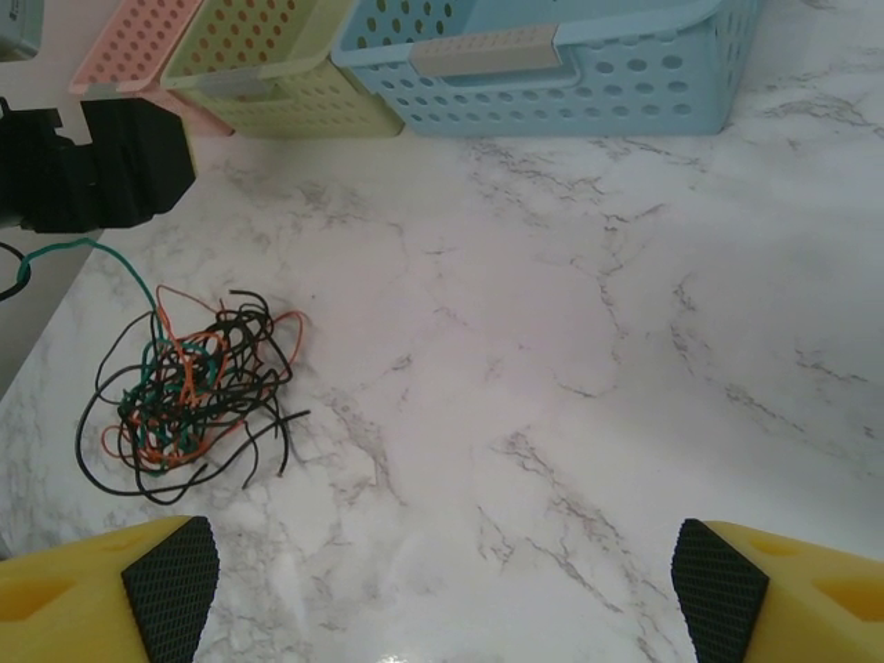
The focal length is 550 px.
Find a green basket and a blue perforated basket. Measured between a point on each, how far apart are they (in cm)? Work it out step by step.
Green basket: pixel (278, 69), depth: about 34.3 cm
Blue perforated basket: pixel (464, 68), depth: about 26.2 cm
Gap across the image: about 12.1 cm
Depth gap = 34.3 - 26.2 = 8.1 cm
Straight-line distance = sqrt(gap across the image^2 + depth gap^2) = sqrt(12.1^2 + 8.1^2) = 14.6 cm
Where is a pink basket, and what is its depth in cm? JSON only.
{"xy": [133, 49], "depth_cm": 60.4}
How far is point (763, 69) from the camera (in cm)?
26.4
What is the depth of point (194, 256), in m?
0.473
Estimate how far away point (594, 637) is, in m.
0.212
